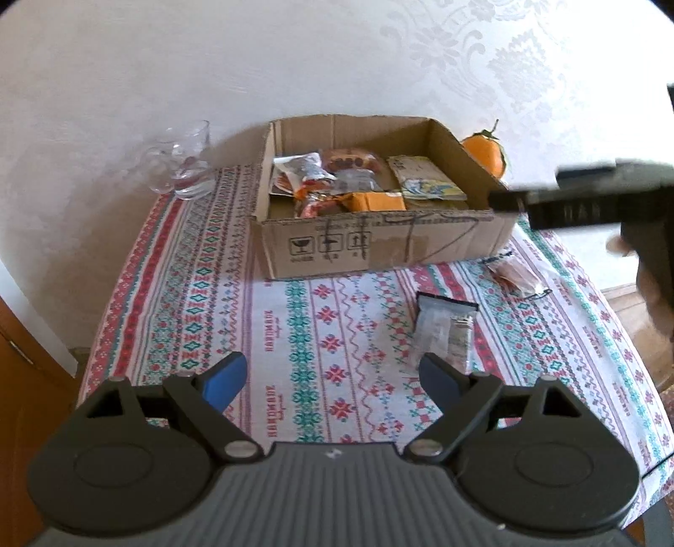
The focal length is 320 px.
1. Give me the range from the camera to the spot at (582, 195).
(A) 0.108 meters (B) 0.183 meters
(A)
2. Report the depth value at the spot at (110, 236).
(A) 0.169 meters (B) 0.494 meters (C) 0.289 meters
(B)
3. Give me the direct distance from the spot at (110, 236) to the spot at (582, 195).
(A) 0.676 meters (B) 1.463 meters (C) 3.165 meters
(A)
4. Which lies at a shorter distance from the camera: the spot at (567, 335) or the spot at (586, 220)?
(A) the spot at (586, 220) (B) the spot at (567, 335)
(A)
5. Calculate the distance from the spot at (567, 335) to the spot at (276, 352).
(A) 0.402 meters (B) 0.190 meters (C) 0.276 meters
(C)
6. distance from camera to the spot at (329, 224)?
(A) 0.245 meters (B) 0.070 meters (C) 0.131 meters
(A)
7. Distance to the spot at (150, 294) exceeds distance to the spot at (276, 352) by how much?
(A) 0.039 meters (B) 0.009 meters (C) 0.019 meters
(A)
